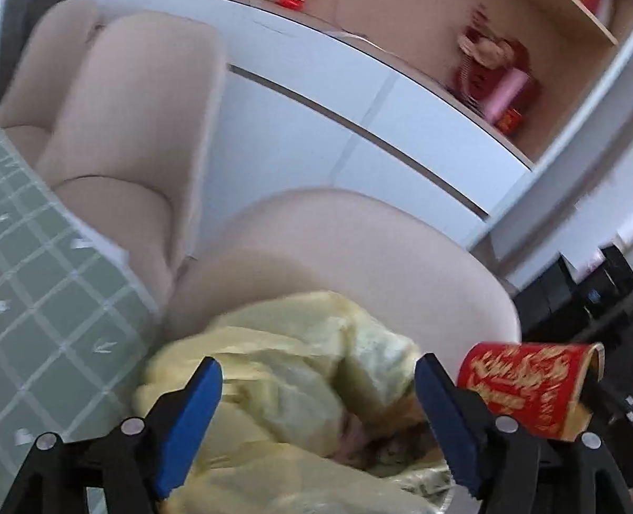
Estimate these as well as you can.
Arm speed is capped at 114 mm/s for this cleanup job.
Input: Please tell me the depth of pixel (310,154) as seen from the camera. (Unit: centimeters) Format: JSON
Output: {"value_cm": 85.1}
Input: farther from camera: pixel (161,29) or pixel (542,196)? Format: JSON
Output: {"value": "pixel (542,196)"}
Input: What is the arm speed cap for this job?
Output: The arm speed is capped at 114 mm/s.
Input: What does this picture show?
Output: A gripper with two dark jaws is over a crumpled yellow plastic bag and a red paper cup, with beige chairs, a table with a green checked cover and a white cabinet around them.
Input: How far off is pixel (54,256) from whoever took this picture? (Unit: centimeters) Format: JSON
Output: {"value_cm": 22.0}
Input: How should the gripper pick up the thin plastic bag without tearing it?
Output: Pinch a gathered fold gently
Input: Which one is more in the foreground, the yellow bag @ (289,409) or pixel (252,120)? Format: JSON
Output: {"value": "yellow bag @ (289,409)"}
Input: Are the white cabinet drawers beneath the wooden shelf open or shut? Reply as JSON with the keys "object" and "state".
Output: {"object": "cabinet drawers", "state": "shut"}
